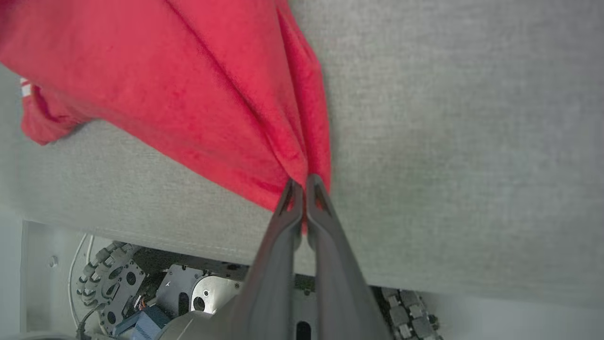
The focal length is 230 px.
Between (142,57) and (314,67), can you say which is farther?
(142,57)

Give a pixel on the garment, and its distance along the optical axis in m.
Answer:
[188,85], 0.130 m

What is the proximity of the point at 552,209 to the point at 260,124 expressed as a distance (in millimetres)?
149

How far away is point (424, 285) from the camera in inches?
4.91

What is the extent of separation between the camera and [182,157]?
0.151 meters

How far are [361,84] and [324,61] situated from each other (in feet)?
0.076

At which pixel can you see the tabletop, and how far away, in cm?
(472, 142), 10.8 cm

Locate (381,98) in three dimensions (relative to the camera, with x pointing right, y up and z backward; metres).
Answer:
(0.040, 0.035, -0.116)

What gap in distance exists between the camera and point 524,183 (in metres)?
0.105

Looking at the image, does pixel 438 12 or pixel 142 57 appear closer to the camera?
pixel 438 12

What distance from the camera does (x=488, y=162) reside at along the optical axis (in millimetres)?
107

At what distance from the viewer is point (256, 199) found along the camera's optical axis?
136mm

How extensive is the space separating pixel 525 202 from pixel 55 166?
0.342 m

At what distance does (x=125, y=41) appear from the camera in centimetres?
14.0

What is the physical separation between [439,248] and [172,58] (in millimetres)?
181

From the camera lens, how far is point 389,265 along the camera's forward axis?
12.9cm

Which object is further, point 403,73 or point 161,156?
point 161,156

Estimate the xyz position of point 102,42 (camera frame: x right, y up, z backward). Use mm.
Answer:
(-129, 81, -145)

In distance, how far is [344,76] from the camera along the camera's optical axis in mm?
120
